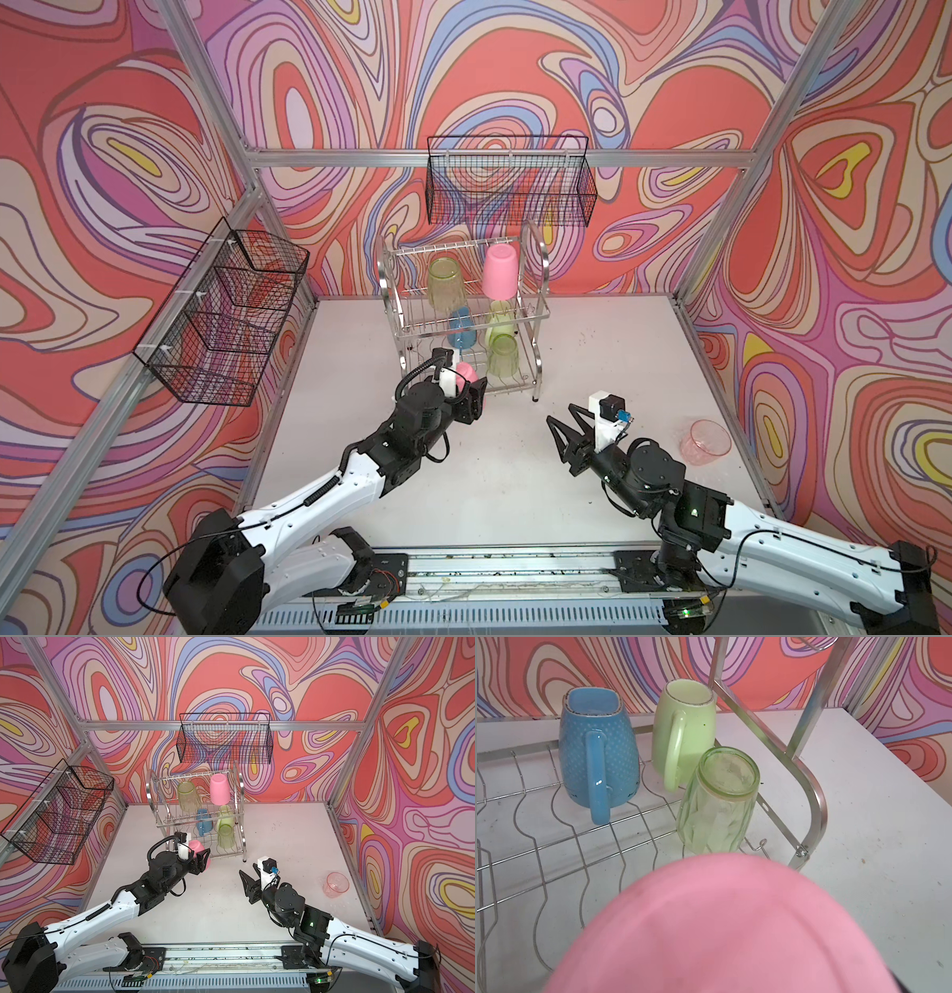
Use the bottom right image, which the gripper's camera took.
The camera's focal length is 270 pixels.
The physical width of the pale-green mug at [684, 730] comes out to 74mm.
For the pale-green mug at [684, 730] versus the blue mug at [596, 759], closer to the camera is the blue mug.
The physical length of the blue mug at [596, 759] comes to roughly 126mm.
The direct distance between the pale-green mug at [684, 730] and the blue mug at [596, 759] works out to 93mm.
